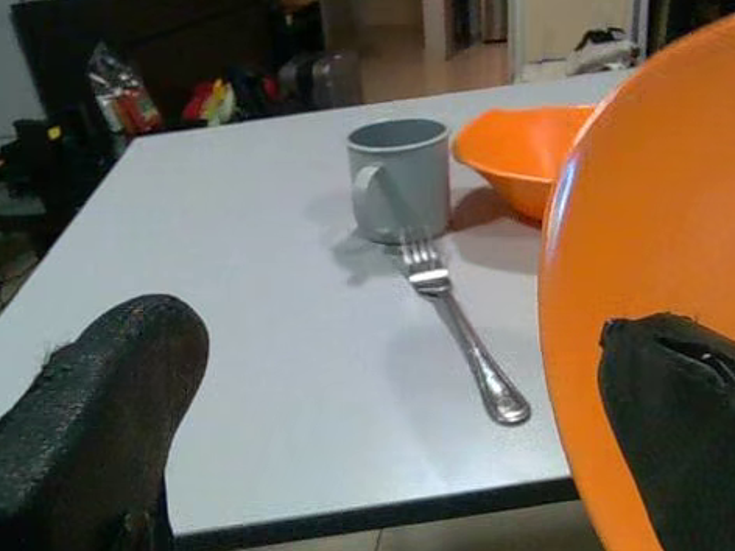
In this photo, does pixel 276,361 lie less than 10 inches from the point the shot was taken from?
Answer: no
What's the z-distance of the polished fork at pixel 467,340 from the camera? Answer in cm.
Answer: ~37 centimeters
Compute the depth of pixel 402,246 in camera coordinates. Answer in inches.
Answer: ~19 inches
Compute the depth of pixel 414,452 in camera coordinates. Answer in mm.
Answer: ~304 millimeters
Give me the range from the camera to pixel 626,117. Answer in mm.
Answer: ~178 millimeters
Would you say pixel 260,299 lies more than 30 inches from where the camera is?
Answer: no
